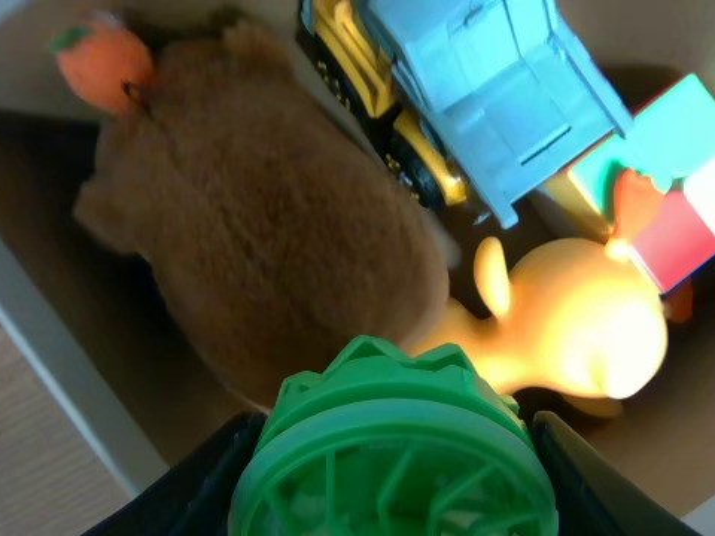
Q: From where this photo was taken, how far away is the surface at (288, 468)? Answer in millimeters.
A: 72 mm
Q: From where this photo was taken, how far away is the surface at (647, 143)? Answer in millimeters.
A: 138 mm
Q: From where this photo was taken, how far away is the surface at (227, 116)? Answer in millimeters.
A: 114 mm
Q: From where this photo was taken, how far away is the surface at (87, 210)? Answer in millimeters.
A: 123 mm
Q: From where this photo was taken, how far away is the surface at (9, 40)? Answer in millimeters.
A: 112 mm
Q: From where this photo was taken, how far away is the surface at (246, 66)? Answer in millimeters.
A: 124 mm
